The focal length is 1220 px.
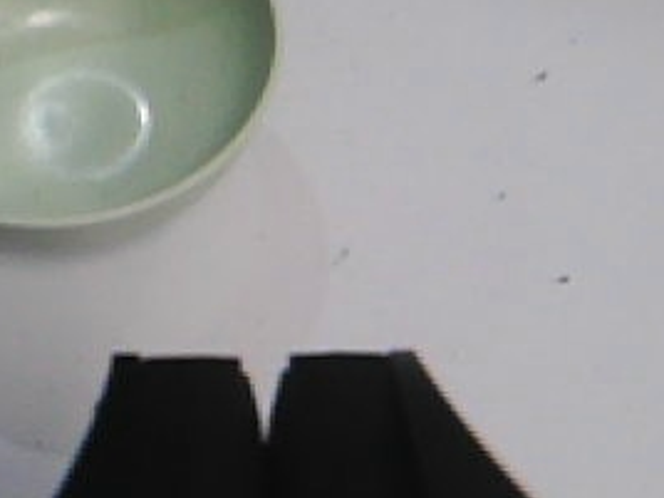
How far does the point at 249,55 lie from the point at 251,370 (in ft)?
0.32

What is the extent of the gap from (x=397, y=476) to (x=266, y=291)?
0.29m

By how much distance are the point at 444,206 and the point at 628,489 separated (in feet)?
0.33

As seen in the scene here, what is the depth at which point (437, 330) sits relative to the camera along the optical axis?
38.6 cm

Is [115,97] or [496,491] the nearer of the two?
[496,491]

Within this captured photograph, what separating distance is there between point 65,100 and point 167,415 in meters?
0.33

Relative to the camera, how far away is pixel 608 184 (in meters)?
0.42

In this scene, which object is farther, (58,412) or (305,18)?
(305,18)

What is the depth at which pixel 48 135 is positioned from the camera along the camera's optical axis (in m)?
0.40

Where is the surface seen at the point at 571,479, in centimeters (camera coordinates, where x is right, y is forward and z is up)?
(6.8, 36.9, -6.5)

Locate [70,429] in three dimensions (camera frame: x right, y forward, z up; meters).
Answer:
(-0.076, 0.358, -0.052)

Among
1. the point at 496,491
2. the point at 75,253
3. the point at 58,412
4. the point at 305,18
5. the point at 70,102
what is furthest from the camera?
the point at 305,18

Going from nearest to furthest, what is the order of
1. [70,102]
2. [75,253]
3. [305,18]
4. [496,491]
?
[496,491]
[75,253]
[70,102]
[305,18]

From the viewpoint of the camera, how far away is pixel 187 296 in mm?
382

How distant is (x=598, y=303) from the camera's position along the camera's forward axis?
1.301 feet

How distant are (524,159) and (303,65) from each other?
8.3 cm

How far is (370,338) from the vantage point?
0.38 metres

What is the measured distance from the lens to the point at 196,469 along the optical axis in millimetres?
94

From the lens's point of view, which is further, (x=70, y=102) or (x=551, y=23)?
(x=551, y=23)

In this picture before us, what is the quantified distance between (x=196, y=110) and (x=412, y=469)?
1.047 feet

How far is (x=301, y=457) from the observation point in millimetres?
100

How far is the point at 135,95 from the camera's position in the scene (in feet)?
1.36

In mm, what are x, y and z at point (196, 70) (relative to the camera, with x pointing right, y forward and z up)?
(-46, 408, 60)
